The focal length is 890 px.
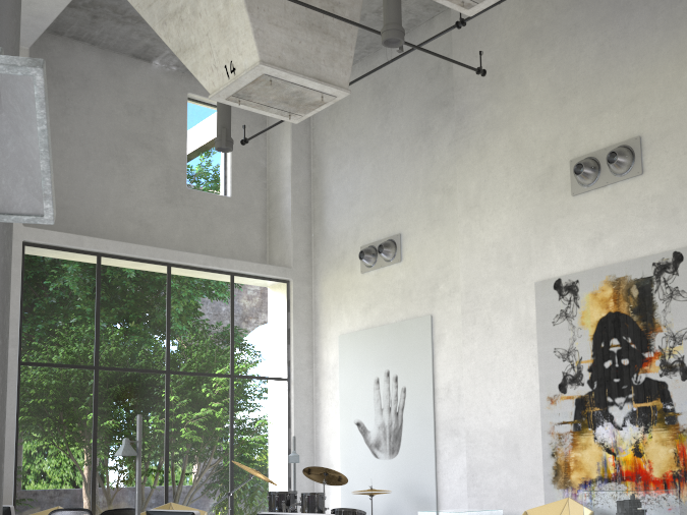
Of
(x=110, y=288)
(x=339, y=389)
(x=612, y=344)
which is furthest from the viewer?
(x=110, y=288)

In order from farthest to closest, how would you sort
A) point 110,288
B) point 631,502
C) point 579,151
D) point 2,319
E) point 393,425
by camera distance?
point 110,288 → point 631,502 → point 393,425 → point 579,151 → point 2,319

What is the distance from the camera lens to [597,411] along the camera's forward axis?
10.2 metres

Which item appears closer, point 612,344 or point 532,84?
point 612,344

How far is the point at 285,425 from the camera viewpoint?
3548cm

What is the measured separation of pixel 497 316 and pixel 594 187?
215 centimetres

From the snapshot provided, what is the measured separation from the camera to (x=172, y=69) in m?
16.2

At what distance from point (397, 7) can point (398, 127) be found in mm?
5842

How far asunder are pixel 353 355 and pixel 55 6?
6711 millimetres

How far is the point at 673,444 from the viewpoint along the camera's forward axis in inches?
366

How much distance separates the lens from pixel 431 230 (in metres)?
13.7

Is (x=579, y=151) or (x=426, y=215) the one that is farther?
(x=426, y=215)

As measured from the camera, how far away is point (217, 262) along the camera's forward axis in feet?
49.3

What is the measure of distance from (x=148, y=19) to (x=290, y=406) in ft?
22.5

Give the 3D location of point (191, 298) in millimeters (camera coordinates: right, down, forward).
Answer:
(-5947, 1659, 35752)

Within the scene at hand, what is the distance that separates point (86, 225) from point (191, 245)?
72.5 inches

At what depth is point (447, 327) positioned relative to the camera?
517 inches

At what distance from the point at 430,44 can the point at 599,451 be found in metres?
7.23

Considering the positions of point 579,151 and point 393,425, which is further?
point 393,425

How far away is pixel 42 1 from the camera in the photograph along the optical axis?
12617 millimetres

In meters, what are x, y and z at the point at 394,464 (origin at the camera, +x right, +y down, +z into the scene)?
(0.78, 3.21, 13.61)

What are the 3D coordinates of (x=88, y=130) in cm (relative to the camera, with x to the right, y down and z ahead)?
(-409, -201, 1504)

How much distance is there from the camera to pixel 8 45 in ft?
3.61
